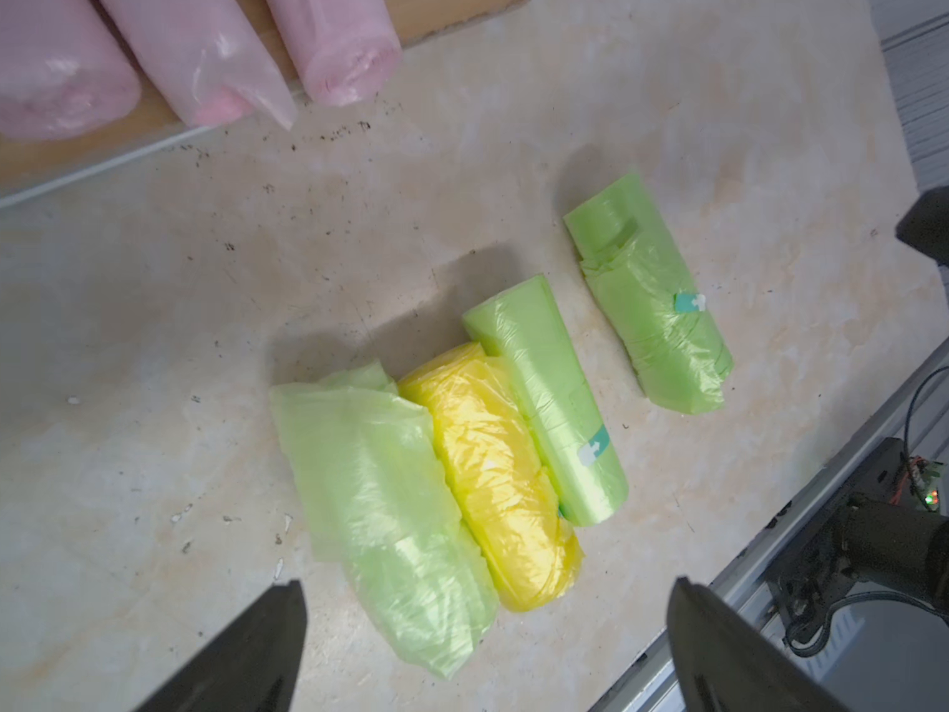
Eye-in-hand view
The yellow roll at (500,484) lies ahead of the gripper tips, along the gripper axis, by 9.3 centimetres.
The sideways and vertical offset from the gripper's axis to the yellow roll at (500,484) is 1.2 centimetres right and 5.3 centimetres down.
